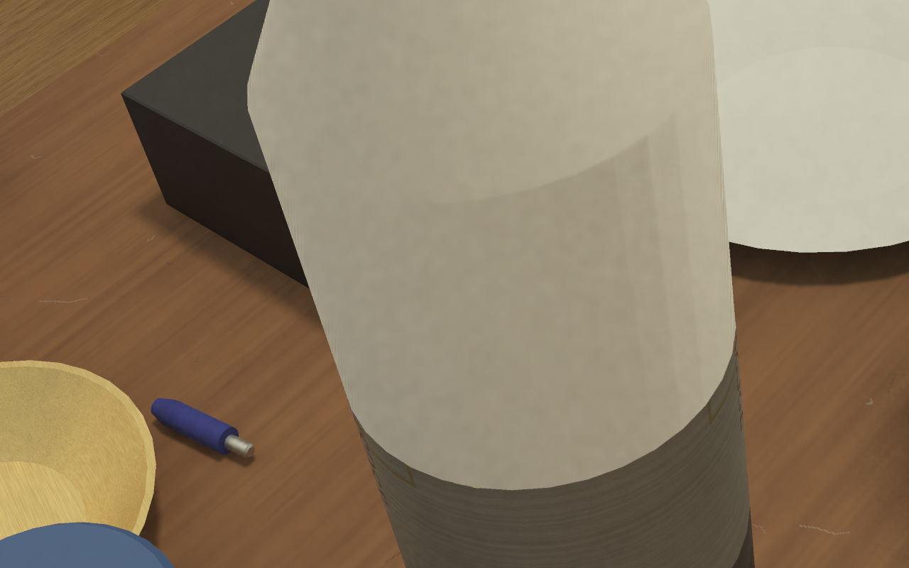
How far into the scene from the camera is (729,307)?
31.4 cm

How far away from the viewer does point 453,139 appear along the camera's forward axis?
250 mm

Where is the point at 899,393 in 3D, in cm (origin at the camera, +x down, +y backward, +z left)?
(3.6, -50.3, -14.8)

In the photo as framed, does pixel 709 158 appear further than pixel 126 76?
No

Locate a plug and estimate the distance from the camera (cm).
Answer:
[200, 427], 53.7 cm

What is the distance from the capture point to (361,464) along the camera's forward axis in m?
0.524

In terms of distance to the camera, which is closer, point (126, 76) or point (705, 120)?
point (705, 120)

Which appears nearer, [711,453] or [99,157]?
[711,453]

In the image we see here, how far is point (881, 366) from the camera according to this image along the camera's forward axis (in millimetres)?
513

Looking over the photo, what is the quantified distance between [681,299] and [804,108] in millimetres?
346

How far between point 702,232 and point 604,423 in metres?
0.042

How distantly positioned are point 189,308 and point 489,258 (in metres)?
0.355

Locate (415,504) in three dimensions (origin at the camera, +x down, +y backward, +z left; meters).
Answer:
(0.048, -0.326, 0.008)

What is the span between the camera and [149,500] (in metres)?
0.497

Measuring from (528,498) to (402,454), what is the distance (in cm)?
2.8

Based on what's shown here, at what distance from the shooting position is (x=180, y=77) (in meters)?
0.607

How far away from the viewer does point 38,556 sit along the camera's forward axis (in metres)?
0.333

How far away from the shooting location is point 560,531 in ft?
1.032
